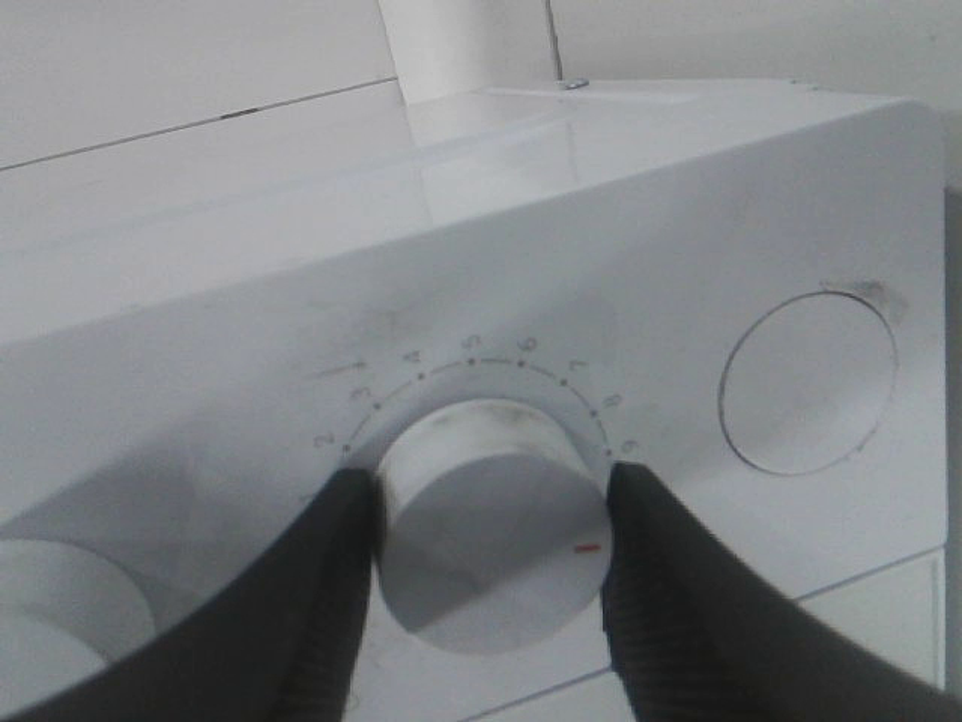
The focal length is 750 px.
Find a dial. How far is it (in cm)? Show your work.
Location: (484, 527)
Edges: (493, 399), (493, 653)
Span in the image = 653 - 399 = 254 px
Physical span ≈ 3.9 cm
Distance = focal length · physical span / span in the image = 750 · 3.9 / 254 = 11.5 cm
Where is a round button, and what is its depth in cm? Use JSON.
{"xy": [807, 384], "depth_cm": 13.5}
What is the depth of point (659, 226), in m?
0.121
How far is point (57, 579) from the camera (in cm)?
10.7
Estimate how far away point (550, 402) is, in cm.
12.5
